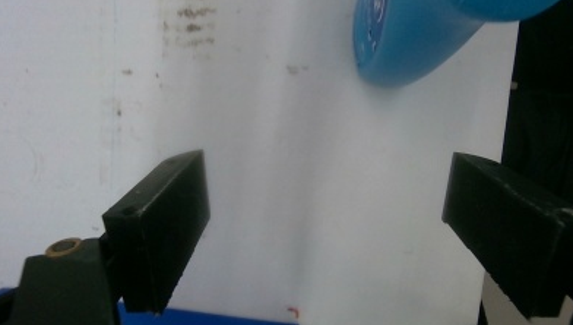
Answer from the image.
Query: Estimate how far from the lens the point at (x=461, y=259) is. [centimetres] Number only.
Result: 24.3
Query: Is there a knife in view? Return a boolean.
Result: false
Query: bottle visible? Return a boolean.
Result: true
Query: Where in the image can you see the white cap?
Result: not in view
